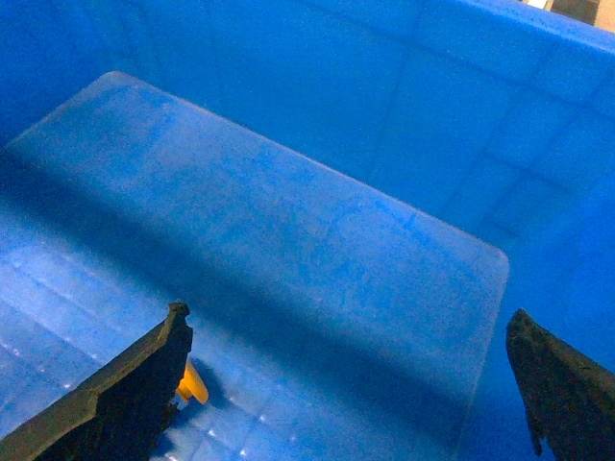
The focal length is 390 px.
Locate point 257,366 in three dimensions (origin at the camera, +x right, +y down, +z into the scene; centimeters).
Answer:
(-3.6, 8.2, 24.4)

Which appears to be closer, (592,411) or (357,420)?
(592,411)

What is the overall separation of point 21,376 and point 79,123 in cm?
21.0

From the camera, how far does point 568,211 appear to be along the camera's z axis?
0.746 ft

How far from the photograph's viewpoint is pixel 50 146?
317 mm

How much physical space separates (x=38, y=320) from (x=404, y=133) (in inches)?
10.53

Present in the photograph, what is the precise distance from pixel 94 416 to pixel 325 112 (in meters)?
0.244

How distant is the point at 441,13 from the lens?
0.186m

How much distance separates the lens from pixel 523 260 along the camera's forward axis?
0.877 feet

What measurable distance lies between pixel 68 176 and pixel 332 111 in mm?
216

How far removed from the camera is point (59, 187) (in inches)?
11.79

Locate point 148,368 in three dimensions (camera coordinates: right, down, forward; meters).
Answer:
(-0.035, 0.028, 0.081)

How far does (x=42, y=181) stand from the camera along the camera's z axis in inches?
11.86

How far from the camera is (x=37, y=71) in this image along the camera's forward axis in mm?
307

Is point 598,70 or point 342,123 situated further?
point 342,123

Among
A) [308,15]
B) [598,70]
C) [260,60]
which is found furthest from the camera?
[260,60]

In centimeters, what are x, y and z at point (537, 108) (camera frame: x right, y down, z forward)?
(11.6, -6.7, 19.7)

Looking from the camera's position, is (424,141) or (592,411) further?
(424,141)

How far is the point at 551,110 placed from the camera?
0.195m

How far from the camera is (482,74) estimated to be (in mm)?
198

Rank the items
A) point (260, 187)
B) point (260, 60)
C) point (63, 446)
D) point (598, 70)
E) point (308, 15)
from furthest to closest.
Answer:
point (260, 187) → point (260, 60) → point (308, 15) → point (598, 70) → point (63, 446)

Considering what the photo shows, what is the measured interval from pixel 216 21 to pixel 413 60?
139 millimetres

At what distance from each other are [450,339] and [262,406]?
0.130 m
